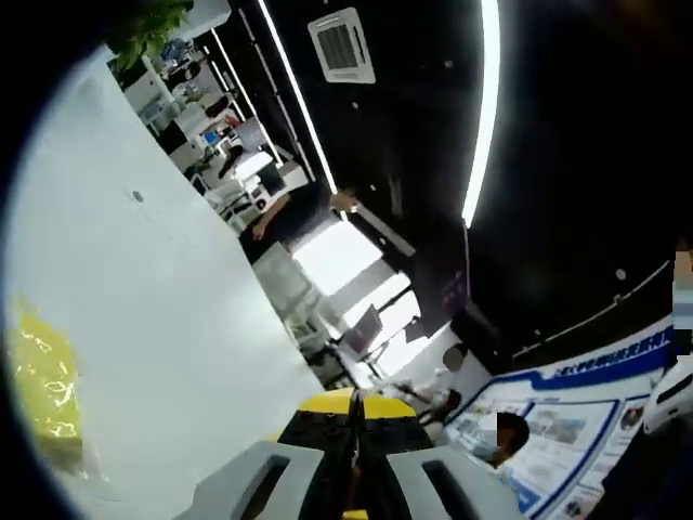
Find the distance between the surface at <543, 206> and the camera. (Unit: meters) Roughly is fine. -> Depth: 1.55 meters.
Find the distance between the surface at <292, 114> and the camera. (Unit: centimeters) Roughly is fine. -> It's about 387 centimeters away.
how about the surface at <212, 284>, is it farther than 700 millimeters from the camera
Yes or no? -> No.
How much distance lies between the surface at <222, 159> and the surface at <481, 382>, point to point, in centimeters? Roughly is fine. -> Approximately 556 centimeters.
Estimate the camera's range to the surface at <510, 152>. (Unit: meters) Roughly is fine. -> I'd say 1.47 meters.
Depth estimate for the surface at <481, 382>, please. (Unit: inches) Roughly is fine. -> Maybe 148 inches.
